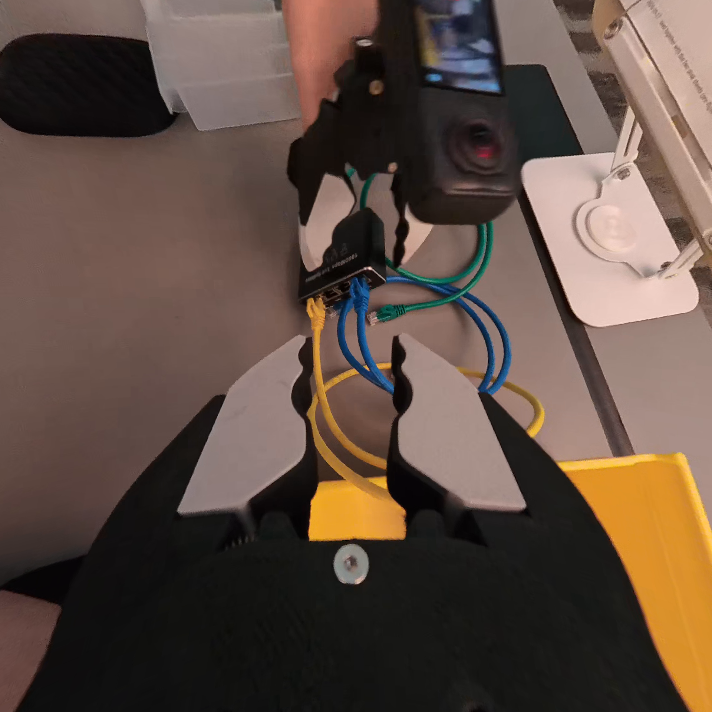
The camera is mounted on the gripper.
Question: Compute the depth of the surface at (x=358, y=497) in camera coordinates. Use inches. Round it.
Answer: Around 10 in

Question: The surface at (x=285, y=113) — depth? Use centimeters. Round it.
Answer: Around 35 cm

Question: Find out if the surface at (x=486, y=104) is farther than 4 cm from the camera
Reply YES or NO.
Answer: YES

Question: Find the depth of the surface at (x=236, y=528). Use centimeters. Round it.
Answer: Around 6 cm

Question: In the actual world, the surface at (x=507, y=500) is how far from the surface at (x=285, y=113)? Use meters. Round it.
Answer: Around 0.44 m

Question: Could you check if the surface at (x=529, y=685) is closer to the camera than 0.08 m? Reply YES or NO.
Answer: YES

